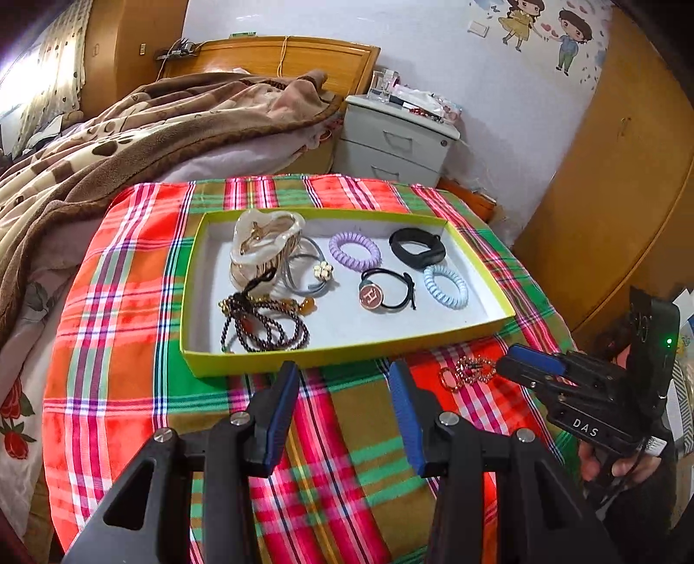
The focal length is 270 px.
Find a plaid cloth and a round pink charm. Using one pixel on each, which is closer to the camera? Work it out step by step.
Plaid cloth: at (343, 496), depth: about 12.8 cm
Round pink charm: at (369, 292), depth: about 21.9 cm
Depths: 12.8 < 21.9
Closer: plaid cloth
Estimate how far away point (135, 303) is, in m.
0.172
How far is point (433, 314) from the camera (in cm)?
23.7
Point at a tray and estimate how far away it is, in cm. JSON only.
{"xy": [345, 333], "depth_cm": 20.3}
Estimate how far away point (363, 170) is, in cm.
88.5
